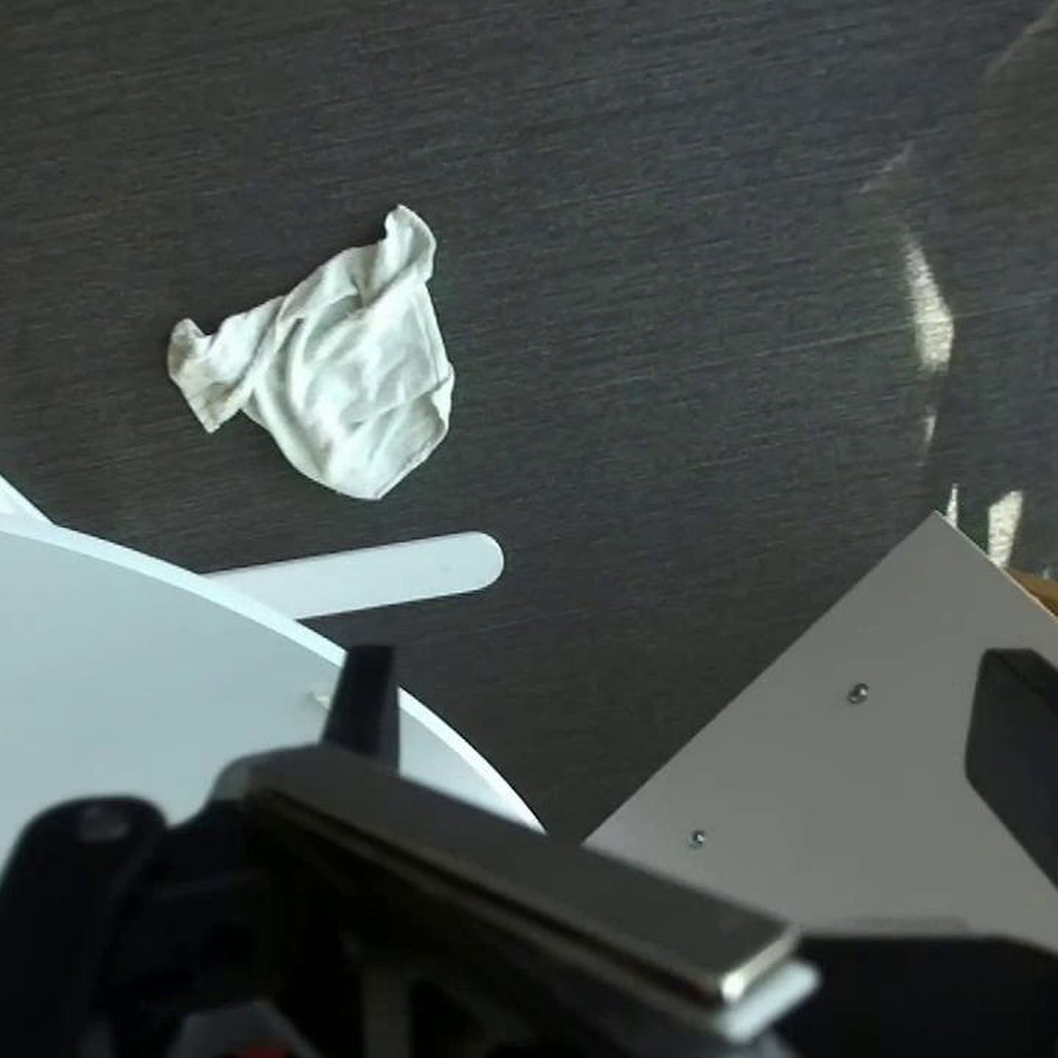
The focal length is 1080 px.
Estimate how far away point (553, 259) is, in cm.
126.1
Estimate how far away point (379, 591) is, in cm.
141.3
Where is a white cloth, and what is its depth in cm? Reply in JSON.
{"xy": [328, 362], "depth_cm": 126.5}
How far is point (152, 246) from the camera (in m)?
1.204
